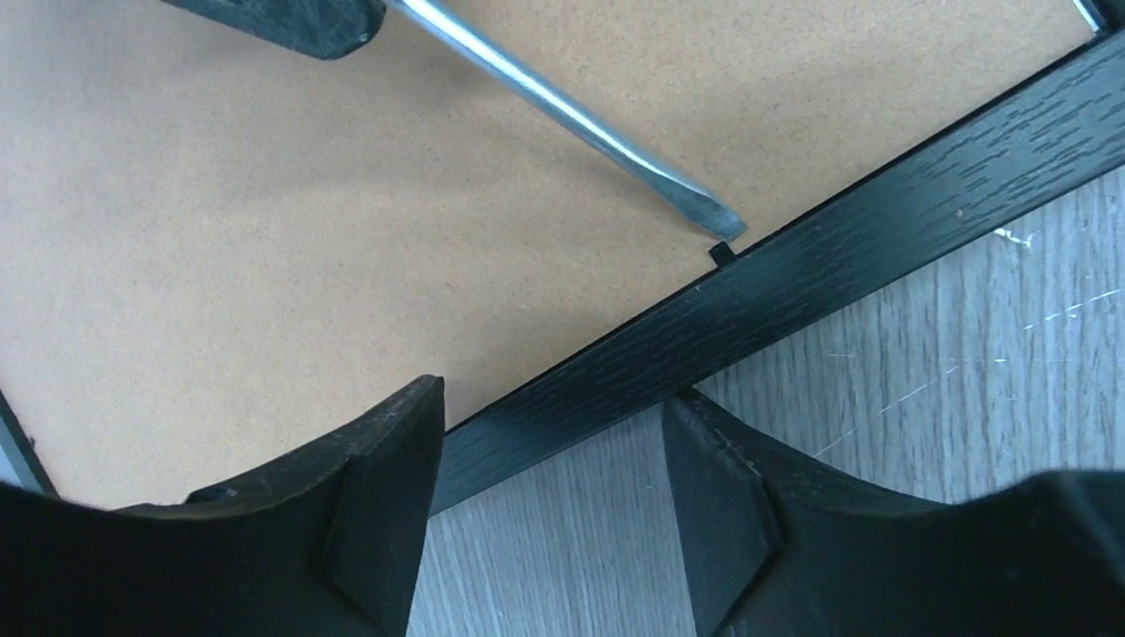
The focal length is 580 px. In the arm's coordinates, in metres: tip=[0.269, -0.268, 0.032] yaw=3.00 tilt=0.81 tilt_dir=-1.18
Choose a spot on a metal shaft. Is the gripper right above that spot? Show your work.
Metal shaft: pixel (705, 211)
Spot straight below the gripper: (552, 390)
Error right in the picture: about 0.038 m
Error up in the picture: about 0.046 m
Picture right, in the arm's axes = (cos(yaw), sin(yaw)) = (cos(3.00), sin(3.00)) = (-0.990, 0.141)
Picture up, in the arm's axes = (-sin(yaw), cos(yaw)) = (-0.141, -0.990)
Move = error right * picture right + error up * picture up = 0.038 * (-0.990, 0.141) + 0.046 * (-0.141, -0.990) = (-0.044, -0.040) m
Goal = tip + move = (0.269, -0.268) + (-0.044, -0.040) = (0.225, -0.308) m
Distance to move = sqrt((-0.044)^2 + (-0.040)^2) = 0.059 m
Lined up (within 0.02 m)? 0.059 >= 0.02, so no
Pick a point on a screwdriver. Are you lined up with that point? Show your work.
Screwdriver: pixel (321, 27)
Spot straight below the gripper: (552, 390)
Error right in the picture: about -0.006 m
Error up in the picture: about 0.074 m
Picture right, in the arm's axes = (cos(yaw), sin(yaw)) = (cos(3.00), sin(3.00)) = (-0.990, 0.141)
Picture up, in the arm's axes = (-sin(yaw), cos(yaw)) = (-0.141, -0.990)
Move = error right * picture right + error up * picture up = -0.006 * (-0.990, 0.141) + 0.074 * (-0.141, -0.990) = (-0.004, -0.074) m
Goal = tip + move = (0.269, -0.268) + (-0.004, -0.074) = (0.265, -0.342) m
Distance to move = sqrt((-0.004)^2 + (-0.074)^2) = 0.074 m
Lined up (within 0.02 m)? 0.074 >= 0.02, so no
